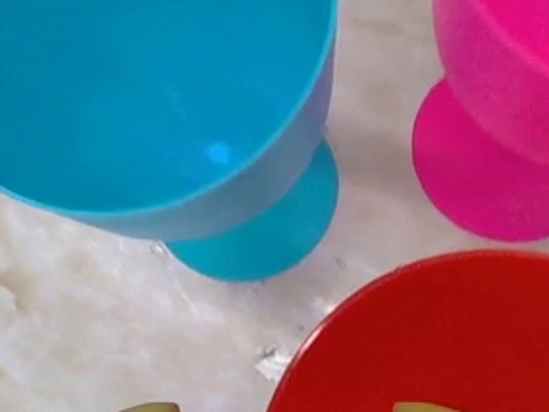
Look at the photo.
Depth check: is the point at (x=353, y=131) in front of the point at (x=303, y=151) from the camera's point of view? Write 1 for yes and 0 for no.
0
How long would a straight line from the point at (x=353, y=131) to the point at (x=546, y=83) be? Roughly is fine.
7in.
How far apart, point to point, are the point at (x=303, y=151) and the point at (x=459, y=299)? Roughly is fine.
2in.
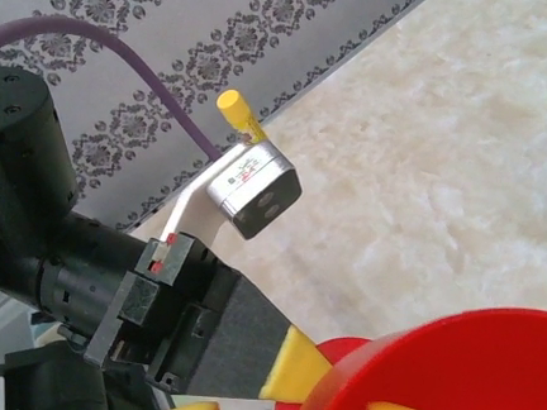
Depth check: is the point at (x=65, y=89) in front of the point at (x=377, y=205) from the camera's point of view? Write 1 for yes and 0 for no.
0
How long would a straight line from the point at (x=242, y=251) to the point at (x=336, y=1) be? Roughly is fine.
14in.
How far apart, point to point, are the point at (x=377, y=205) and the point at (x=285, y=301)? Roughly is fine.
5in.
